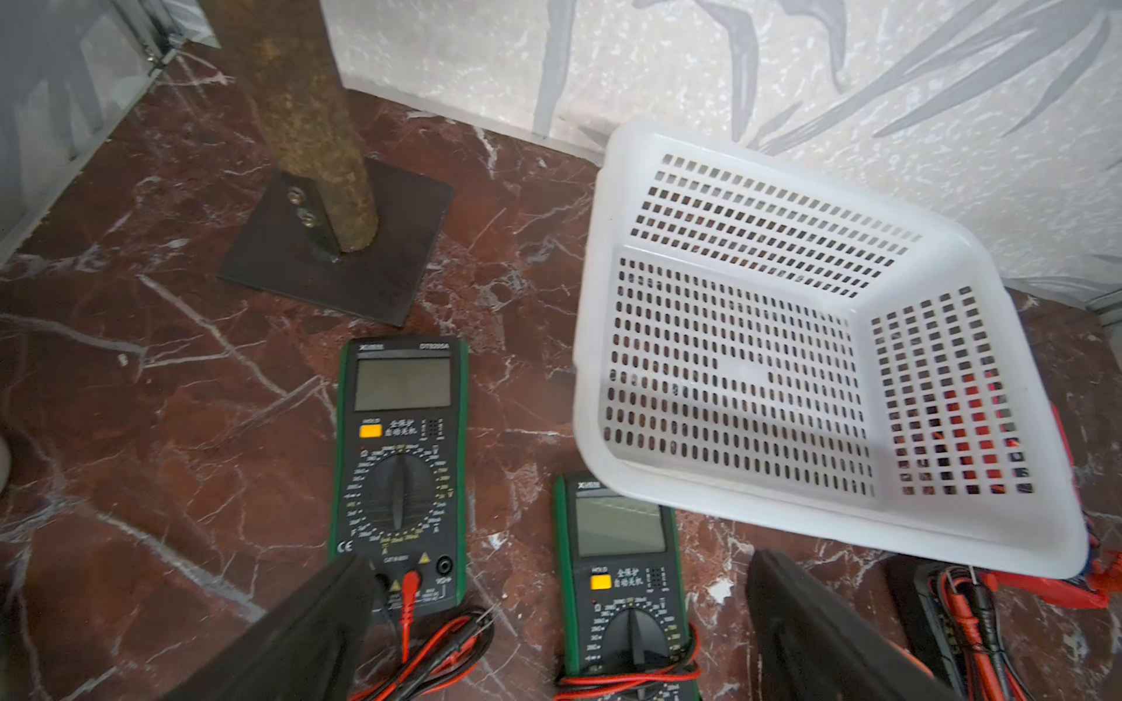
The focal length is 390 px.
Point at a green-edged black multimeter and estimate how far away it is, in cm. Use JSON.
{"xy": [403, 378], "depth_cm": 27.8}
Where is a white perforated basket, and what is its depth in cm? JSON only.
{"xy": [808, 381], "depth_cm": 37.3}
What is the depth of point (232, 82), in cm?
36.6
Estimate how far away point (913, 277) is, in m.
0.382
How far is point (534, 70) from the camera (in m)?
0.391
